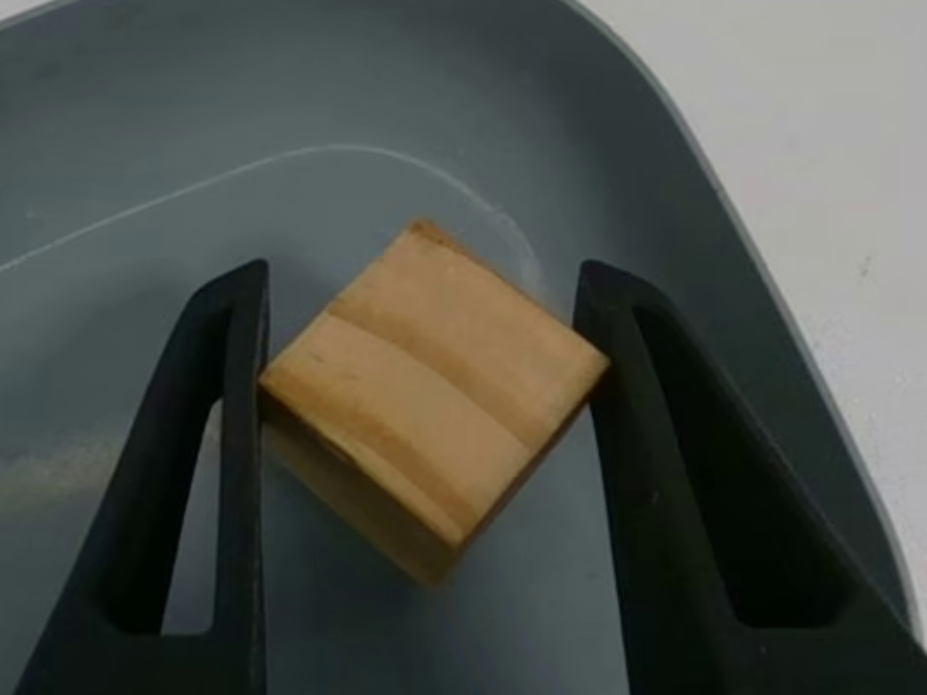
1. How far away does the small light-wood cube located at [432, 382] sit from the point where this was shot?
10.7 centimeters
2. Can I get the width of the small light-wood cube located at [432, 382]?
2.5 centimeters
